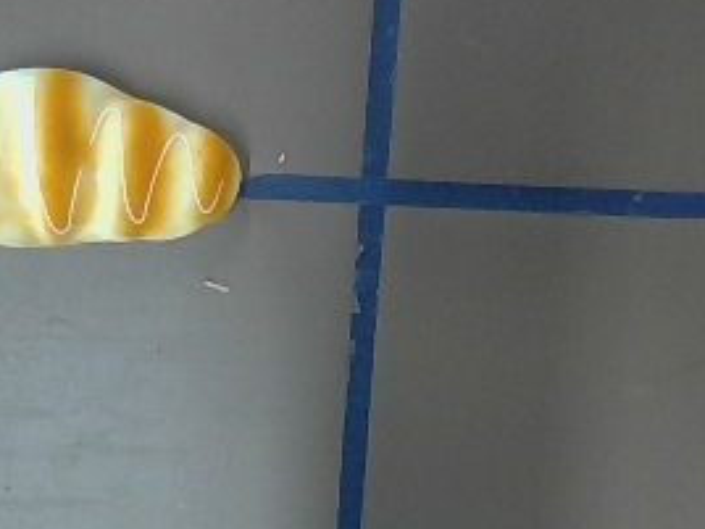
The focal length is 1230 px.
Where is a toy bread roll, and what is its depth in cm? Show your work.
Position in the image: (48, 159)
Endpoints: (49, 69), (49, 246)
Span in the image = 246 − 69 = 177 px
Real span ≈ 6.0 cm
Distance from the camera = focal length × real span ÷ span in the image = 1230 × 6.0 ÷ 177 = 41.7 cm
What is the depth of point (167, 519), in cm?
49.0
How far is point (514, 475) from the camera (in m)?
0.486
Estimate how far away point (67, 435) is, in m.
0.481
